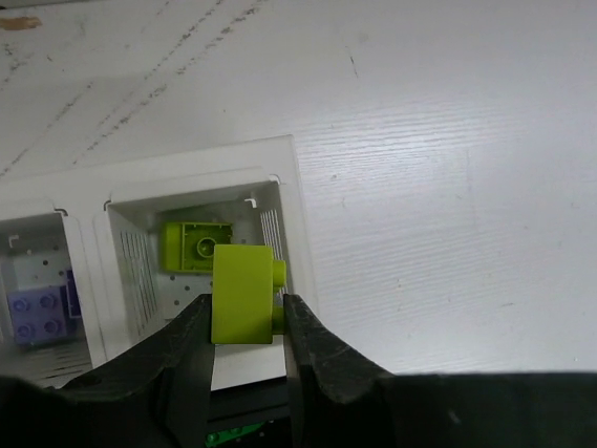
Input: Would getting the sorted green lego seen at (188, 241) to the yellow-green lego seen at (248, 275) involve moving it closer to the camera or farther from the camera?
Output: closer
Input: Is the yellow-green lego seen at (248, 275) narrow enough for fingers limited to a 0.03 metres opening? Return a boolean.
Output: true
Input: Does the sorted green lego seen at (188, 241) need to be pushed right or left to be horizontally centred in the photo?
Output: right
